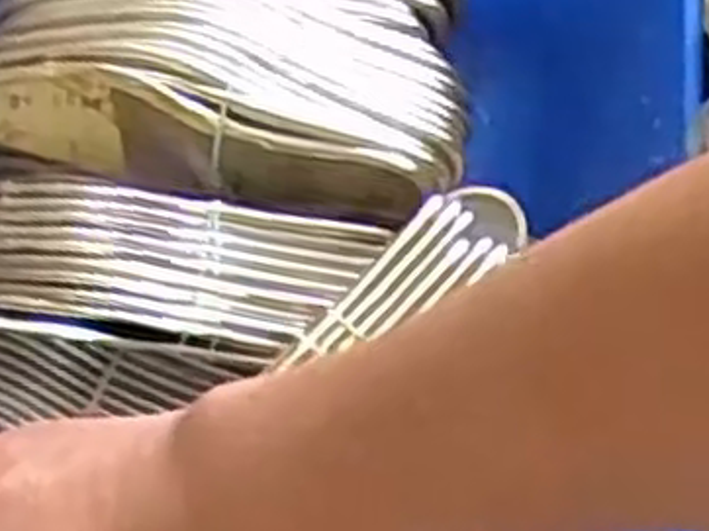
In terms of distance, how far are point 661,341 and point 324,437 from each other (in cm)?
8.5

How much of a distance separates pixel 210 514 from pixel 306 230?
0.385 meters

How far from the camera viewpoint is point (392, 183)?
0.720 m

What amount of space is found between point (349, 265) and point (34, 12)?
8.35 inches

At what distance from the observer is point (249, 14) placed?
73.9 centimetres

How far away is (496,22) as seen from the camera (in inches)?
34.03

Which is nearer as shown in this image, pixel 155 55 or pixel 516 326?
pixel 516 326

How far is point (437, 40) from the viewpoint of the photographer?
2.601 feet

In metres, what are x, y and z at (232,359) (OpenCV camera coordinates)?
(-0.061, 0.047, 0.689)

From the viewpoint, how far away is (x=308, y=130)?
2.344 ft

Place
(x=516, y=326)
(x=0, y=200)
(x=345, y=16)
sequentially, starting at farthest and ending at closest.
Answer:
(x=345, y=16) > (x=0, y=200) > (x=516, y=326)

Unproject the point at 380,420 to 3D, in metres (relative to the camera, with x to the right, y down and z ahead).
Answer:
(0.006, 0.033, 0.295)

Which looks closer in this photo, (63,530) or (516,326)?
(516,326)

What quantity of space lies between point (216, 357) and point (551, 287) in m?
0.430

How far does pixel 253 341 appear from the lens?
684 millimetres

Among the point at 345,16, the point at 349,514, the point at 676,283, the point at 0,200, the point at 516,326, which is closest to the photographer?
the point at 676,283

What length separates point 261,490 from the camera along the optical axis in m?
0.313

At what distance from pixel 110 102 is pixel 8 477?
1.304 ft

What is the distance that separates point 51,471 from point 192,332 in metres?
0.330

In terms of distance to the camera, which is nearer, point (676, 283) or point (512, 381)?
point (676, 283)

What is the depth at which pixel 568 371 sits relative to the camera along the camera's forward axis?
266mm

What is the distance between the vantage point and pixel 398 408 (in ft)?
0.957

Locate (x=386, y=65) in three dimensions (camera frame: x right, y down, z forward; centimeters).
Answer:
(1.8, -11.1, 75.6)
